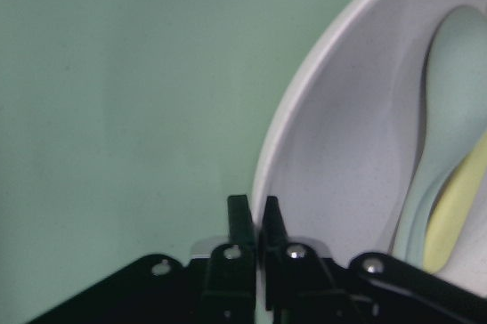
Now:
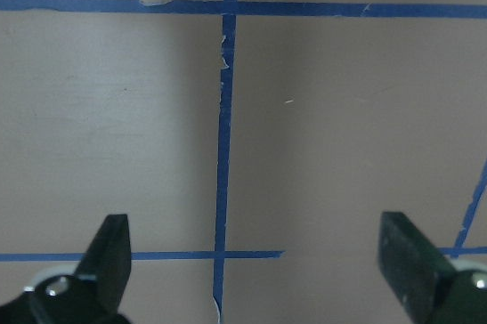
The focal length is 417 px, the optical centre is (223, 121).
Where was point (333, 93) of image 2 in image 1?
out of view
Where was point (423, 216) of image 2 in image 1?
out of view
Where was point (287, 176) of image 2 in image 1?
out of view
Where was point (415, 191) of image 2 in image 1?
out of view
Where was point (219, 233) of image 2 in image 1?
out of view
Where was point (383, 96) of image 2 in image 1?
out of view
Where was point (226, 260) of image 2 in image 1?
out of view
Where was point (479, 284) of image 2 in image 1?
on the gripper
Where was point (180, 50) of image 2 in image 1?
out of view
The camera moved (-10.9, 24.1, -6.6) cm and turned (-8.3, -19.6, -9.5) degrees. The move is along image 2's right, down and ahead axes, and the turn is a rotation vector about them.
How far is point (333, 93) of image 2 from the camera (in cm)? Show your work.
Match in image 1: out of view, so can't triangulate
Estimated depth ≈ 33.2 cm
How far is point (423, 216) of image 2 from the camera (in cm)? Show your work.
Match in image 1: out of view, so can't triangulate
Estimated depth ≈ 39.5 cm
